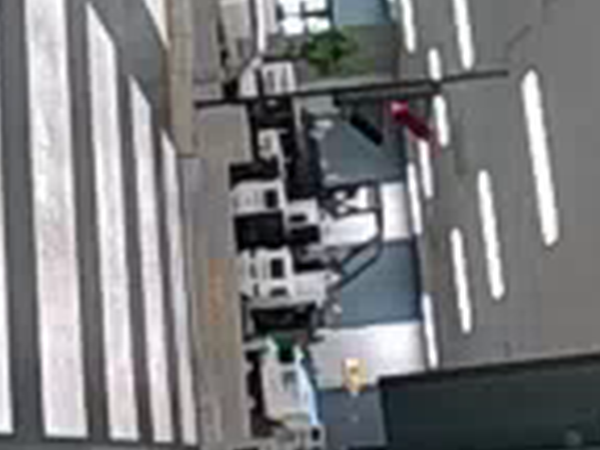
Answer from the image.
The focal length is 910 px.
Depth estimate for the point at (47,39), please. Use meters. -> approximately 3.86 m
Who is nearer to the camera, the point at (352,172) or the point at (185,306)? -> the point at (185,306)
Say how far the point at (131,281) is from the point at (289,239). Use meters. -> approximately 3.69 m
